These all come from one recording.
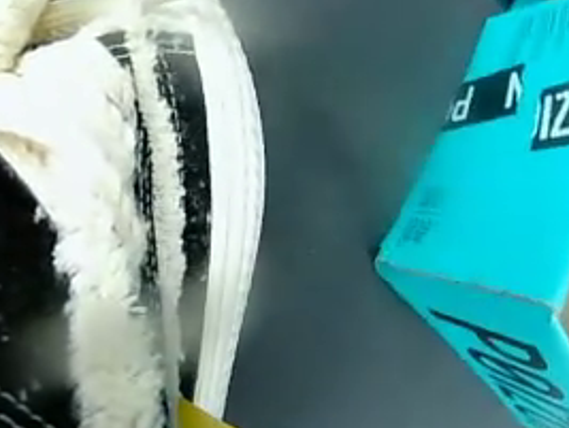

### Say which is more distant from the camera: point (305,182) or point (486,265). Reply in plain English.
Checking point (305,182) against point (486,265), the farther from the camera turns out to be point (305,182).

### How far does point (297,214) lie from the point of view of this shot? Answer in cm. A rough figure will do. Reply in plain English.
The camera sees point (297,214) at a depth of 30 centimeters.

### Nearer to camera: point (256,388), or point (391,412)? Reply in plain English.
In the depth comparison of point (256,388) and point (391,412), the closer one is point (256,388).

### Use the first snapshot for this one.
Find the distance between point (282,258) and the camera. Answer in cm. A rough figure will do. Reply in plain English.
The distance from the camera to point (282,258) is 29 centimeters.

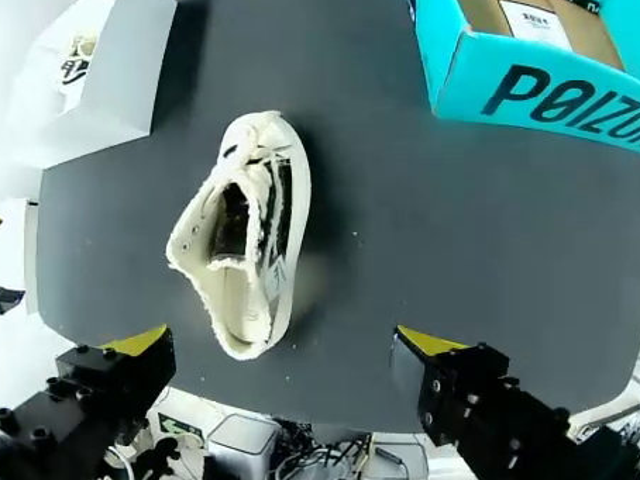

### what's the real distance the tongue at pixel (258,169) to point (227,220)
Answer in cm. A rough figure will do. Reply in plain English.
Point (227,220) lies at a distance from the tongue at pixel (258,169) of about 6 centimeters.

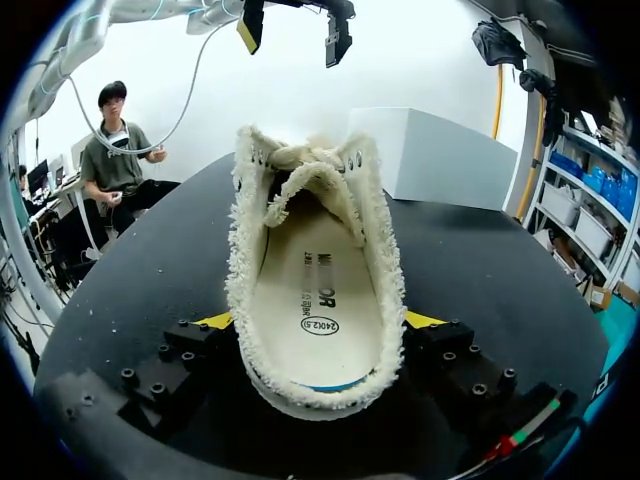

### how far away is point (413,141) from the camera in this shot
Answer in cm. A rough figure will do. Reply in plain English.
Seen from the camera, point (413,141) lies at a depth of 25 centimeters.

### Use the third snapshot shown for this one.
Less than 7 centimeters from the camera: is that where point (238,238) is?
no

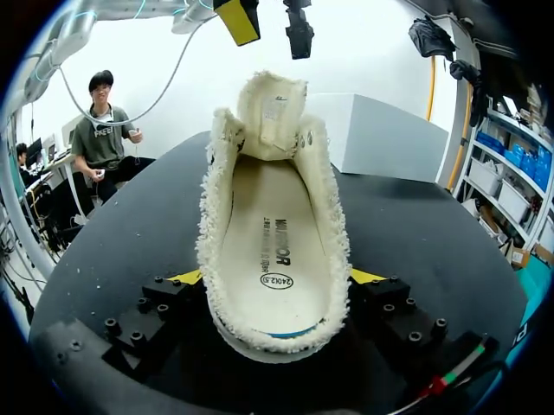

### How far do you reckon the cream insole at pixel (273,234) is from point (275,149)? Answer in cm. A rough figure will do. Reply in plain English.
Straight-line distance, the cream insole at pixel (273,234) to point (275,149): 8 centimeters.

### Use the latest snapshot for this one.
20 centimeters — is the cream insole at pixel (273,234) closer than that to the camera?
yes

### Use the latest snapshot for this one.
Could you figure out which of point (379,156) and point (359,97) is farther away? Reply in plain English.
Between point (379,156) and point (359,97), the one lying at greater depth is point (379,156).

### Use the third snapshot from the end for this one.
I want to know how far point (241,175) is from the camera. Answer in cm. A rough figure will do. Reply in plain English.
Along the camera's viewing axis, point (241,175) is 25 centimeters out.

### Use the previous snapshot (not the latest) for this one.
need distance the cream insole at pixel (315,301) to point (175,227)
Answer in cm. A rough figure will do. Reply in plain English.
Straight-line distance, the cream insole at pixel (315,301) to point (175,227): 20 centimeters.

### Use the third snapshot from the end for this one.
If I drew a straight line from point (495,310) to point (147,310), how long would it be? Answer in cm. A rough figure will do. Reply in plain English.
Measured in 3D, the distance from point (495,310) to point (147,310) is 45 centimeters.

